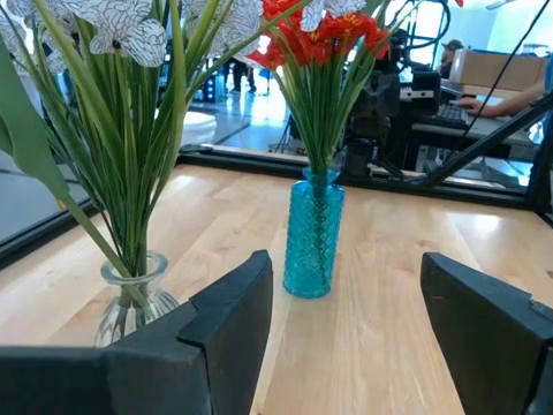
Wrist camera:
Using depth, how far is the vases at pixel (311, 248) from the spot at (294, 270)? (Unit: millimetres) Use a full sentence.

From the vases at pixel (311, 248) to the spot at (294, 270) it is 34mm.

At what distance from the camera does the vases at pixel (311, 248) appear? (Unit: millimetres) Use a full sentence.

From where the picture was taken, the vases at pixel (311, 248) are about 367mm away.

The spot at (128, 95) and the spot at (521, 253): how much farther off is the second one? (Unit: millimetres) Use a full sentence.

Relative to the camera, the spot at (521, 253) is deeper than the spot at (128, 95) by 340mm.

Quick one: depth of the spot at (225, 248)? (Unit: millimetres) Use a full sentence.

The camera sees the spot at (225, 248) at a depth of 477mm.

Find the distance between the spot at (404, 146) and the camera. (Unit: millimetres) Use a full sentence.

The picture puts the spot at (404, 146) at a depth of 1153mm.

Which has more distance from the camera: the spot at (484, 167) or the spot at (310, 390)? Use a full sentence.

In this photo, of the spot at (310, 390) and the spot at (484, 167), the more distant one is the spot at (484, 167).

